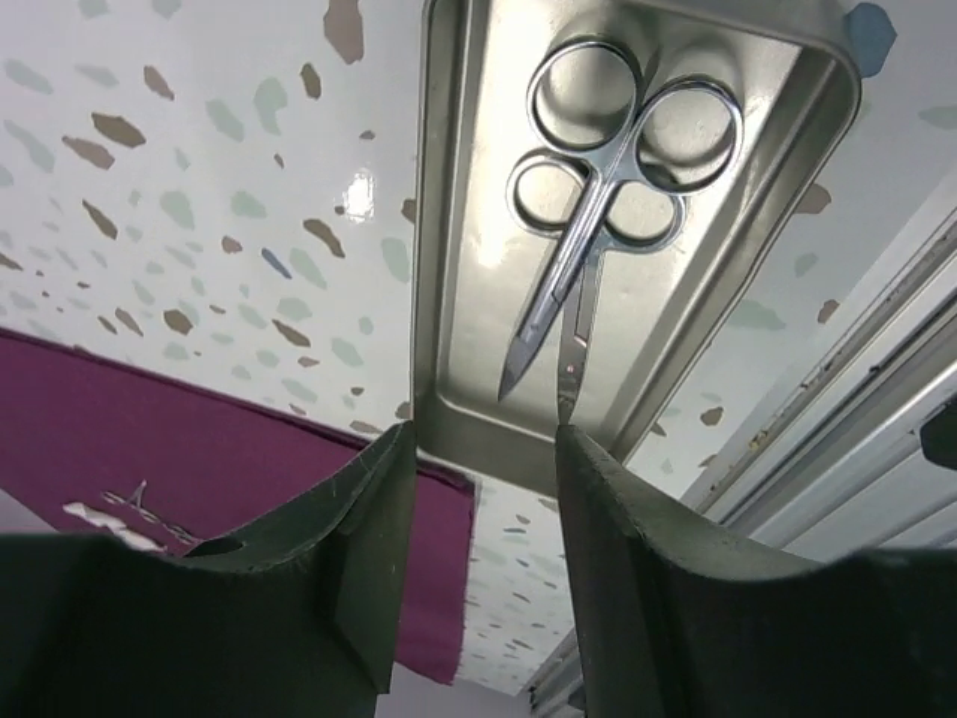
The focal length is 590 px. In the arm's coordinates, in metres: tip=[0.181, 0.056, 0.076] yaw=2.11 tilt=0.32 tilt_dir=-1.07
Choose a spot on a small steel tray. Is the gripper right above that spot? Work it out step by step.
Small steel tray: pixel (666, 299)
Where the gripper would land: (557, 258)
Offset right in the picture ≈ 0.037 m
Offset up in the picture ≈ -0.010 m
Picture right, in the arm's axes = (cos(yaw), sin(yaw)) = (cos(2.11), sin(2.11)) = (-0.513, 0.858)
Picture up, in the arm's axes = (-sin(yaw), cos(yaw)) = (-0.858, -0.513)
Move = offset right · picture right + offset up · picture up = 0.037 · (-0.513, 0.858) + (-0.010) · (-0.858, -0.513) = (-0.010, 0.037) m
Goal = tip + move = (0.181, 0.056) + (-0.010, 0.037) = (0.171, 0.093) m
Distance to move = √((-0.010)² + 0.037²) = 0.038 m
Lined up (within 0.02 m)? 0.038 ≥ 0.02, so no
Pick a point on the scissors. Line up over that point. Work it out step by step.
Scissors: pixel (603, 165)
Where the gripper would land: (557, 258)
Offset right in the picture ≈ 0.010 m
Offset up in the picture ≈ 0.037 m
Picture right, in the arm's axes = (cos(yaw), sin(yaw)) = (cos(2.11), sin(2.11)) = (-0.513, 0.858)
Picture up, in the arm's axes = (-sin(yaw), cos(yaw)) = (-0.858, -0.513)
Move = offset right · picture right + offset up · picture up = 0.010 · (-0.513, 0.858) + 0.037 · (-0.858, -0.513) = (-0.037, -0.010) m
Goal = tip + move = (0.181, 0.056) + (-0.037, -0.010) = (0.144, 0.046) m
Distance to move = √((-0.037)² + (-0.010)²) = 0.038 m
Already lined up (within 0.02 m)? 0.038 ≥ 0.02, so no
